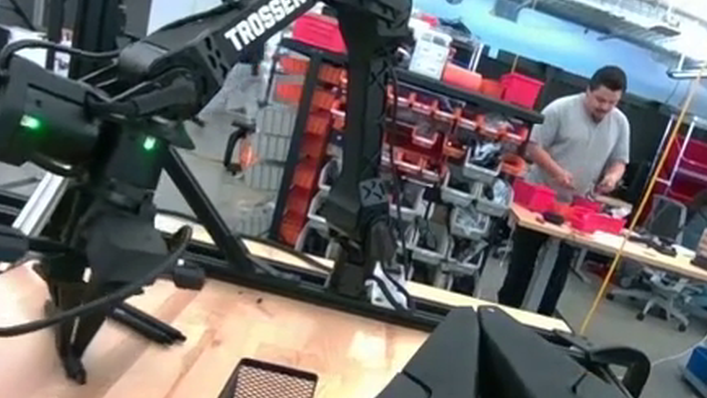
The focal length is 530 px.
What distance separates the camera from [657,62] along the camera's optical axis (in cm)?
473.4

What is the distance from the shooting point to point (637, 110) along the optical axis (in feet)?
15.103

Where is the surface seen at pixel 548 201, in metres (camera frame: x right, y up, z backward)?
(0.941, -0.010, -2.442)

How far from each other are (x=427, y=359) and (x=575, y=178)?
8.779 feet

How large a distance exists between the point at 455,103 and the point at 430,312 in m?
1.751

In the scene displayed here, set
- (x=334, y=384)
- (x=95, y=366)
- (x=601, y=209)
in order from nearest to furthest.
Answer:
(x=95, y=366)
(x=334, y=384)
(x=601, y=209)

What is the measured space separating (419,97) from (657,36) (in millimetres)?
3621

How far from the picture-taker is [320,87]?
269.0 centimetres

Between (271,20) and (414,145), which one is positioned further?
(414,145)

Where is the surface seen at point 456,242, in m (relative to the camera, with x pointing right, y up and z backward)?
(0.494, -0.205, -2.445)

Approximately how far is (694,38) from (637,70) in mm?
557

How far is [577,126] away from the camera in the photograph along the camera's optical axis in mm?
2475

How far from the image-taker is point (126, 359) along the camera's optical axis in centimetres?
50.2

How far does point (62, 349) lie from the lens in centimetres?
46.9

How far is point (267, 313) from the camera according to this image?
658 millimetres

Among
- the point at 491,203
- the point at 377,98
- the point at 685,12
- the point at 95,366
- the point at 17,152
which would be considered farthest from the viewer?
the point at 685,12

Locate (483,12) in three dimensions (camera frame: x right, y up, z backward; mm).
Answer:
(1253, 1785, -5038)

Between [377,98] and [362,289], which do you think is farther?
[362,289]

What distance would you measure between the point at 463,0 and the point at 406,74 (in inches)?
128.45

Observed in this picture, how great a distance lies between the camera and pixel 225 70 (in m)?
0.495

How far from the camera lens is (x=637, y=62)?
4.773 metres

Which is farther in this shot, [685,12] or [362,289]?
[685,12]

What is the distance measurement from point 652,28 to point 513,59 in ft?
4.267
